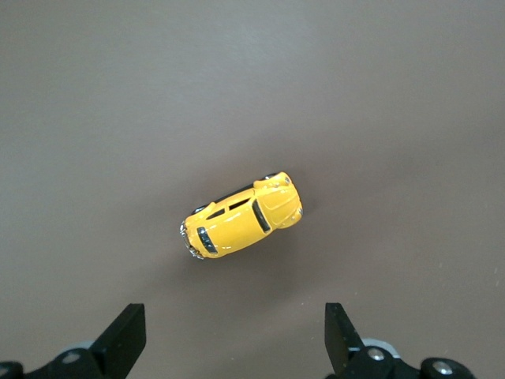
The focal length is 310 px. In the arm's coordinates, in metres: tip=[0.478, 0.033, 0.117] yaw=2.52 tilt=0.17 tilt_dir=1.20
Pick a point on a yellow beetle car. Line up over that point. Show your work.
Yellow beetle car: pixel (223, 227)
Going straight down, the gripper lands at: (237, 240)
Offset right in the image ≈ -0.010 m
Offset up in the image ≈ 0.011 m
Image right, in the arm's axes = (cos(yaw), sin(yaw)) = (cos(2.52), sin(2.52)) = (-0.813, 0.582)
Image up, in the arm's axes = (-sin(yaw), cos(yaw)) = (-0.582, -0.813)
Move = offset right × image right + offset up × image up = -0.010 × (-0.813, 0.582) + 0.011 × (-0.582, -0.813) = (0.002, -0.015) m
Goal = tip + move = (0.478, 0.033) + (0.002, -0.015) = (0.480, 0.018) m
Distance to move = √(0.002² + (-0.015)²) = 0.015 m
Lined up to begin with (within 0.02 m)? 0.015 < 0.02, so yes
